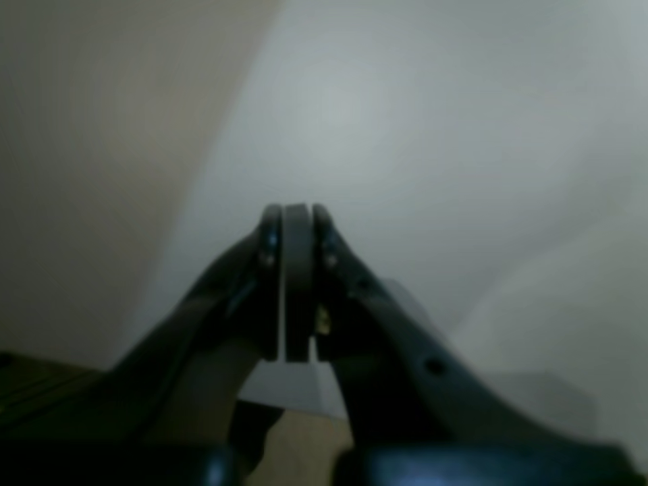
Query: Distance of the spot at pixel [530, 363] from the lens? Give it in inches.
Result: 6.7 in
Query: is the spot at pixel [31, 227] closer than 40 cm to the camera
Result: yep
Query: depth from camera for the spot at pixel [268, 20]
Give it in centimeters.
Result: 21.1 cm
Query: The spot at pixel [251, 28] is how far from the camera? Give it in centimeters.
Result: 21.4 cm
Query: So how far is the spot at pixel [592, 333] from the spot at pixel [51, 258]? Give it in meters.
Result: 0.330 m
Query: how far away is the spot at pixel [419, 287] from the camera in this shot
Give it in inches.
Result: 7.3 in
